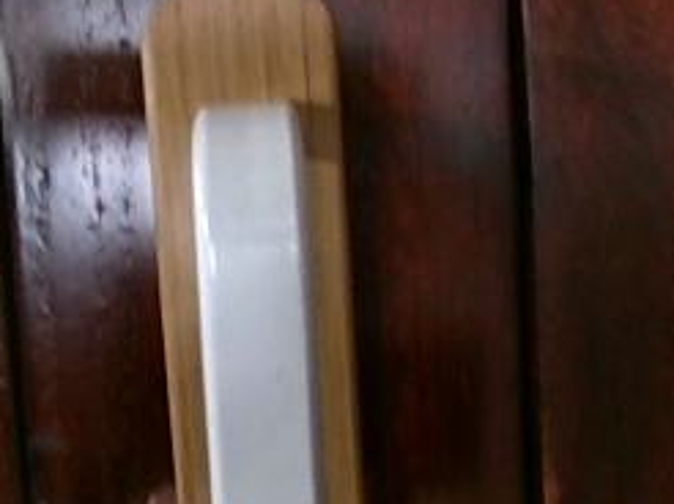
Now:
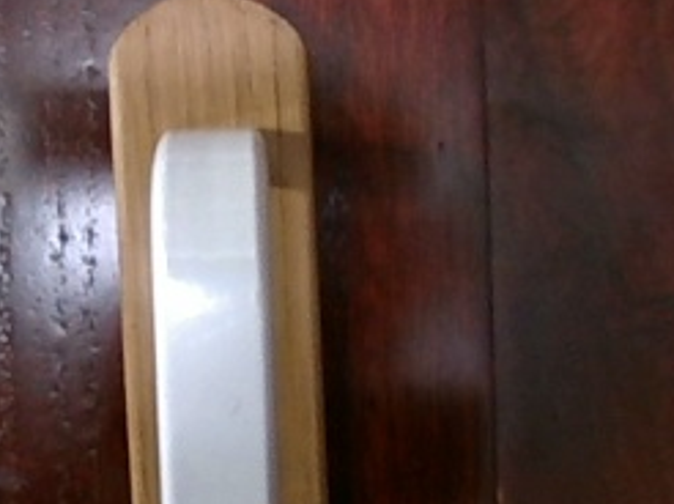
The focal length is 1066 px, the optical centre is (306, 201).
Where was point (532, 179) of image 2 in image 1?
[588, 142]
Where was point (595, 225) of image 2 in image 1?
[657, 192]
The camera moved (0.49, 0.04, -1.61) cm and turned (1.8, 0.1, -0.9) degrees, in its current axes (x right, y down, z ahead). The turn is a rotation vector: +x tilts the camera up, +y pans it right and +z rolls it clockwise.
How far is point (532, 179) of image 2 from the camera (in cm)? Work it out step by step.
Same point in image 1: (588, 142)
Lens distortion: small
With the camera's turn undone = (588, 142) rotated by (-1.8, -0.1, 0.9) degrees = (586, 180)
Disparity in x = 586 − 532 = 54 px
Pixels from centre = 586 − 306 = 280 px
Depth = (focal length × move right − pixels from centre × move ahead) / disparity = (1066 × 0.49 − 280 × (-1.61)) / 54 = (522.34 − (-450.8)) / 54 = 973.14 / 54 = 18.0 cm
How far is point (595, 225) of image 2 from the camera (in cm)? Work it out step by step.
Same point in image 1: (657, 192)
Lens distortion: small
With the camera's turn undone = (657, 192) rotated by (-1.8, -0.1, 0.9) degrees = (655, 231)
Disparity in x = 655 − 595 = 60 px
Pixels from centre = 655 − 306 = 349 px
Depth = (focal length × move right − pixels from centre × move ahead) / disparity = (1066 × 0.49 − 349 × (-1.61)) / 60 = (522.34 − (-561.89)) / 60 = 1084.23 / 60 = 18.1 cm
